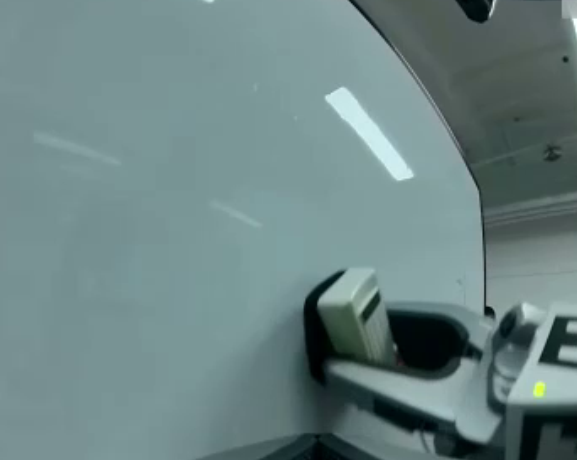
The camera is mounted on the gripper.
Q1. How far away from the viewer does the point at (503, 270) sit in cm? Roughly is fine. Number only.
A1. 238

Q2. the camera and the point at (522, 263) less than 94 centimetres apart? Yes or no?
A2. No

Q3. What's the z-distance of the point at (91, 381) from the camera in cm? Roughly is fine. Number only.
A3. 10

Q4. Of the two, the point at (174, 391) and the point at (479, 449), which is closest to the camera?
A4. point at (479, 449)

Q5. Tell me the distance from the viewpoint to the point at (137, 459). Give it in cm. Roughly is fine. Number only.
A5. 10

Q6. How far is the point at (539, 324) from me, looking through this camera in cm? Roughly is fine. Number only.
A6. 10

